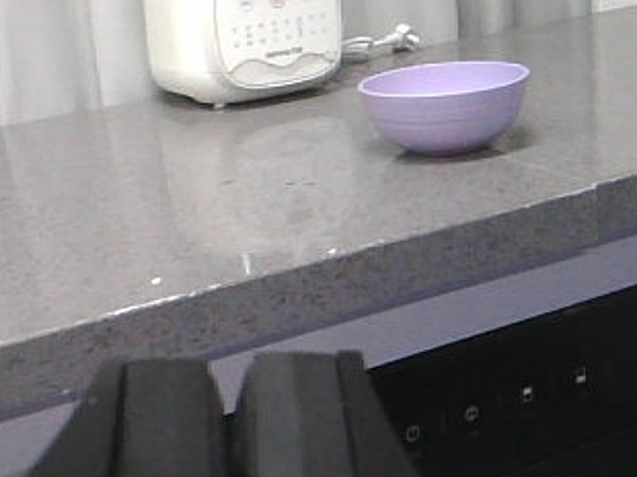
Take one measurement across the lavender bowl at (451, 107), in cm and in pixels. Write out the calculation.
Actual size ≈ 11.6 cm
Edges: (366, 107), (518, 107)
Size in pixels = 518 - 366 = 152 px
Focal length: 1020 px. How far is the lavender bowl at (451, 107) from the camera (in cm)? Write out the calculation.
Distance = focal length · actual size / size in pixels = 1020 · 11.6 / 152 = 77.8 cm
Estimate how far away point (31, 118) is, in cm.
118.1
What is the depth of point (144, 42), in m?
1.210
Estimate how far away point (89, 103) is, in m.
1.216
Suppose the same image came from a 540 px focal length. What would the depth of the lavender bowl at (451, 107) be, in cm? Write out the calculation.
Distance = focal length · actual size / size in pixels = 540 · 11.6 / 152 = 41.2 cm
